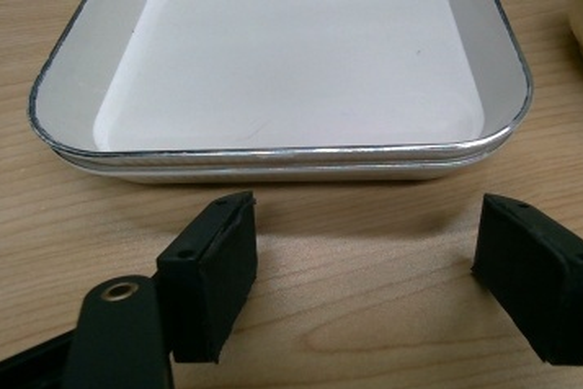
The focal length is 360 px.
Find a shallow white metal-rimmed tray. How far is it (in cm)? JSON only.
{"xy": [195, 90], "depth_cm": 13.6}
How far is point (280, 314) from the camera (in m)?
0.10
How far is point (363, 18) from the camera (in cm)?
15.6
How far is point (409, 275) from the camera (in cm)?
10.3
